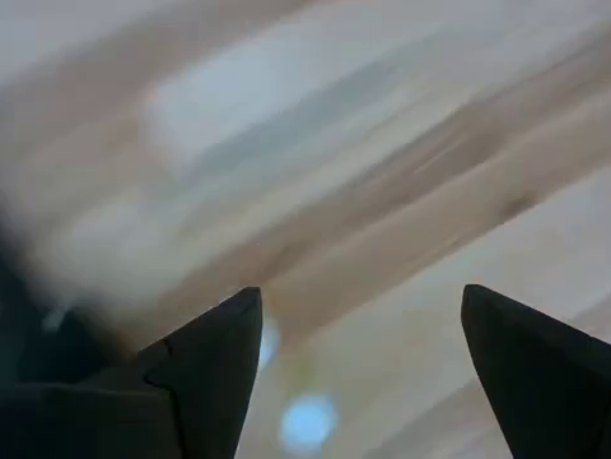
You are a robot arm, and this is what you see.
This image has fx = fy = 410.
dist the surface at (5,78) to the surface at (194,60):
100 mm
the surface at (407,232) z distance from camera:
264 mm
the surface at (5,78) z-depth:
230 mm
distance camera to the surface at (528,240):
274 mm
